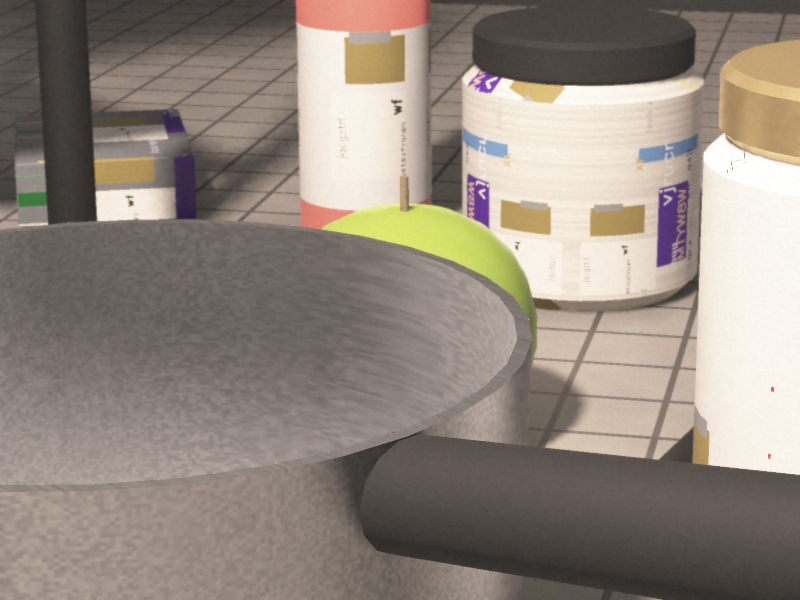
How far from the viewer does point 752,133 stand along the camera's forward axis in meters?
0.422

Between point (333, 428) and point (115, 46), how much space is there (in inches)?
29.80

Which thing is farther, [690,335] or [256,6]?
[256,6]

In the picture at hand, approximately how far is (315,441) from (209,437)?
0.091ft

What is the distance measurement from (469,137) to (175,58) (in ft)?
1.550

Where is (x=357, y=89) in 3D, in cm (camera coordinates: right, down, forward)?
(-1.6, -8.0, 81.3)

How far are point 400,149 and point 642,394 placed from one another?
0.629 ft

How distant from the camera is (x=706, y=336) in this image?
0.445 m

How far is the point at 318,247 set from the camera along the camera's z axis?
503 mm

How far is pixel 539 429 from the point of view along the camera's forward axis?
25.30 inches

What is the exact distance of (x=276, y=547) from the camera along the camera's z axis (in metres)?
0.365

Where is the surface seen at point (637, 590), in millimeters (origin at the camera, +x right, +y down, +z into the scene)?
(37, 45, 333)

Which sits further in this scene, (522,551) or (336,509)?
(336,509)

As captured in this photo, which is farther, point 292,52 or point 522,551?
point 292,52

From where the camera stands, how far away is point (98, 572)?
0.358 metres

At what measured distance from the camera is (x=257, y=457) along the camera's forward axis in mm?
524

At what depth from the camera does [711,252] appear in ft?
1.437
